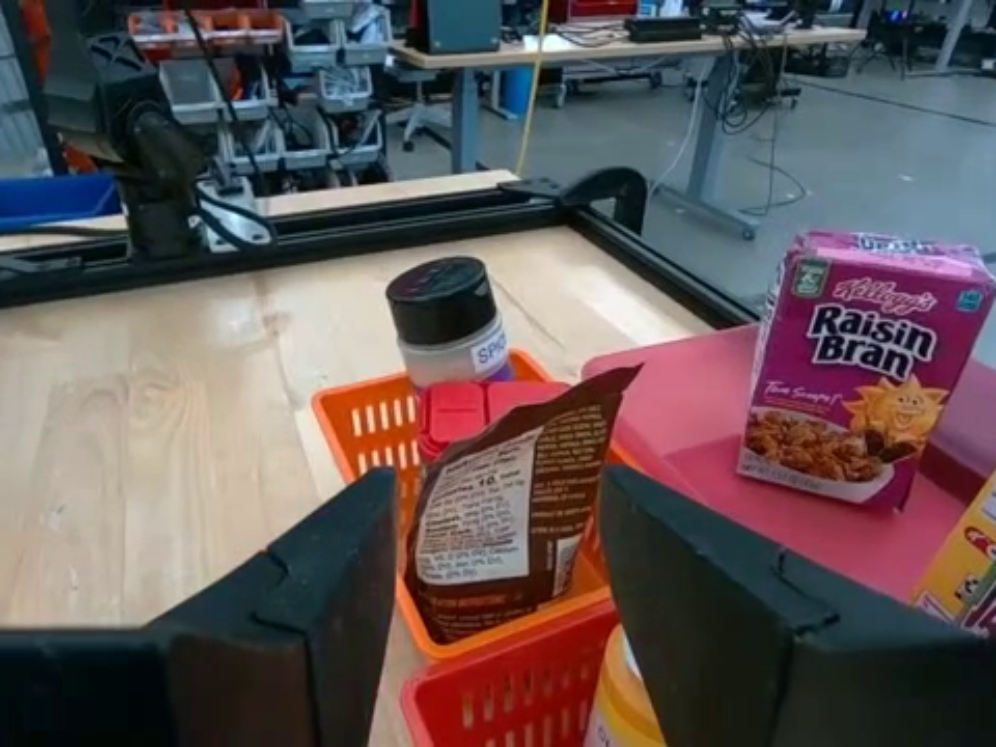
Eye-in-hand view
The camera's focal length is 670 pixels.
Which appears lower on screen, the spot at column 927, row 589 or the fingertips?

the spot at column 927, row 589

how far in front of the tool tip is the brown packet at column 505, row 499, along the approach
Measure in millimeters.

97 millimeters

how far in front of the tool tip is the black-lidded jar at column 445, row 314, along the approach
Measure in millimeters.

167 millimeters

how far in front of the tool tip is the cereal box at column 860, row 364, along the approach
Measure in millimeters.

178 millimeters

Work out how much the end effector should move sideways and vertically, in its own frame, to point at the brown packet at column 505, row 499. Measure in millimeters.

14 millimeters right, then 60 millimeters down

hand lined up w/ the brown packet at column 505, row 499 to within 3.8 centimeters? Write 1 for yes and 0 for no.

0

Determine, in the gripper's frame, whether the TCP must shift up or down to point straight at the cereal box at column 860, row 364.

down

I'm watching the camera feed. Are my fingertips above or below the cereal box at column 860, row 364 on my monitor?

below

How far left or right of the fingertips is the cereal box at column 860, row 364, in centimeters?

17.6 centimeters right

